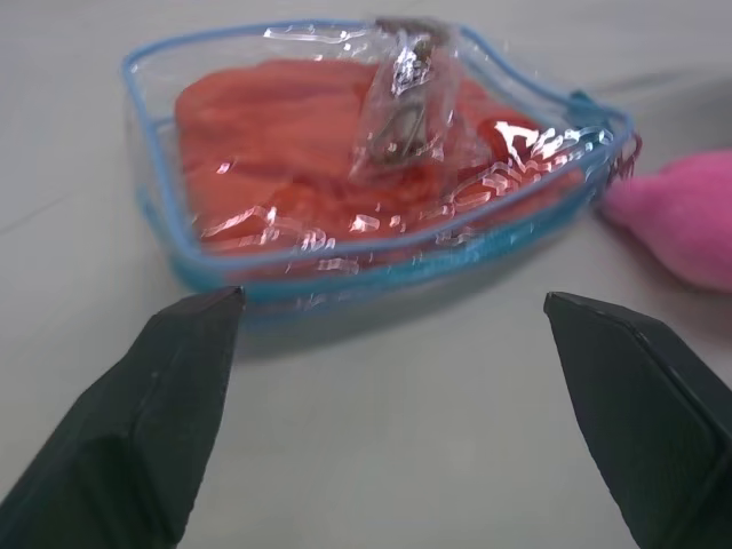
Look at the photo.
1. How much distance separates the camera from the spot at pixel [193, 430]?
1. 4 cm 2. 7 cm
2.
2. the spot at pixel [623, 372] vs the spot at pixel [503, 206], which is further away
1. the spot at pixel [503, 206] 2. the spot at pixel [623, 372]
1.
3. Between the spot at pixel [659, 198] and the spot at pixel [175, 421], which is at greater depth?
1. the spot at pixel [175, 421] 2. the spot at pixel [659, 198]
2.
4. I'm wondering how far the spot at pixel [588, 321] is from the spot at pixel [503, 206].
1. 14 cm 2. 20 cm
1.
